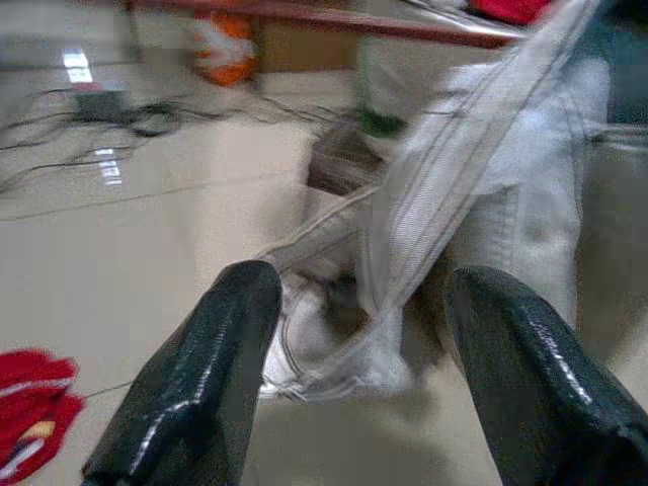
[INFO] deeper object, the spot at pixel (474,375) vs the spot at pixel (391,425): the spot at pixel (391,425)
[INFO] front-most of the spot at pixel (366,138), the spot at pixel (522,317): the spot at pixel (522,317)
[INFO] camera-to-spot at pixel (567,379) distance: 6.1 centimetres
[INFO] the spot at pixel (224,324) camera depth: 6.9 centimetres
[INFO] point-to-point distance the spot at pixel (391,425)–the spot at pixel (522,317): 86.3 centimetres
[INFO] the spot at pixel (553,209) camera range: 25.0 centimetres
